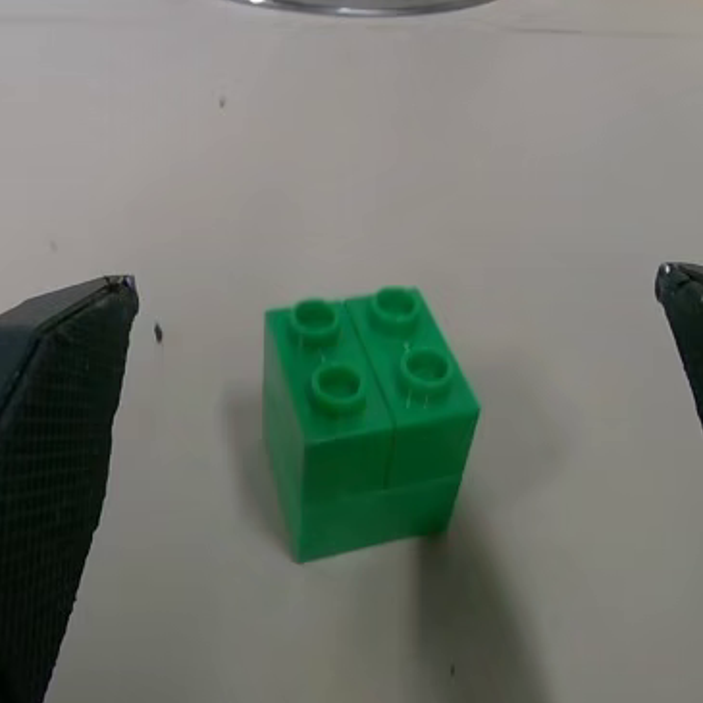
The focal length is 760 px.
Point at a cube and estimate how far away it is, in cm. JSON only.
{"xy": [370, 416], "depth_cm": 12.0}
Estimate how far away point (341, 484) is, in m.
0.124
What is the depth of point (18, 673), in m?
0.065
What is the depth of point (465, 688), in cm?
12.1
